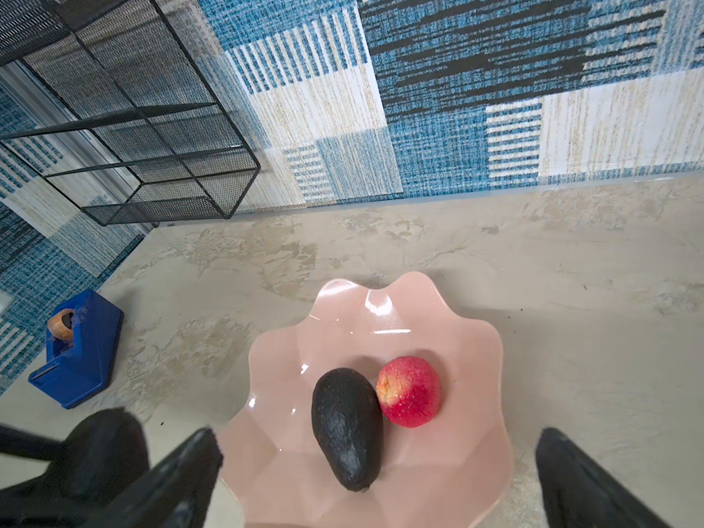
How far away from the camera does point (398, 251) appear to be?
1.533 ft

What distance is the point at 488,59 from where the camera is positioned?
0.40m

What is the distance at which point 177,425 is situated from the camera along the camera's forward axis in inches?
15.96

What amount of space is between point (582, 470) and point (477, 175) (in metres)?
0.49

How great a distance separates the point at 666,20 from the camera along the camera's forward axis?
31.8 cm

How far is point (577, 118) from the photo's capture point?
15.91 inches

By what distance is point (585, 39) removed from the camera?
352mm

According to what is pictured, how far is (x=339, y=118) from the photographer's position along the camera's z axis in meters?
0.52

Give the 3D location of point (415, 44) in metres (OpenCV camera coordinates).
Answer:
(0.084, -0.263, 0.416)

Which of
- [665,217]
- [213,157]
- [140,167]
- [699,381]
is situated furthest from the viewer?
[140,167]

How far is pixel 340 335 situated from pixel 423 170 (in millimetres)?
297

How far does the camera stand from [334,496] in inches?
10.94

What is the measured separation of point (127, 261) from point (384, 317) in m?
0.64

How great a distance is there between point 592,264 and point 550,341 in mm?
108

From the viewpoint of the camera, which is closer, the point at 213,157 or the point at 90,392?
the point at 90,392

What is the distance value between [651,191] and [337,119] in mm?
440

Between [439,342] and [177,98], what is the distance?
1.871 feet

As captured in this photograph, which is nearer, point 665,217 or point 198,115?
point 665,217

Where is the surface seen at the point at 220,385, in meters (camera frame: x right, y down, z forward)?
(-0.161, 0.143, 0.422)

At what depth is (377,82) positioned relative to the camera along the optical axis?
46.3cm

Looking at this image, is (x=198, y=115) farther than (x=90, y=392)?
Yes

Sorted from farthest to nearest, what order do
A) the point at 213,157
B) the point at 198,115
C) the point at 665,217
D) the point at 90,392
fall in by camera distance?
1. the point at 213,157
2. the point at 198,115
3. the point at 90,392
4. the point at 665,217

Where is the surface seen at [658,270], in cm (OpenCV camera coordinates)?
(31.9, 0.7, 31.2)
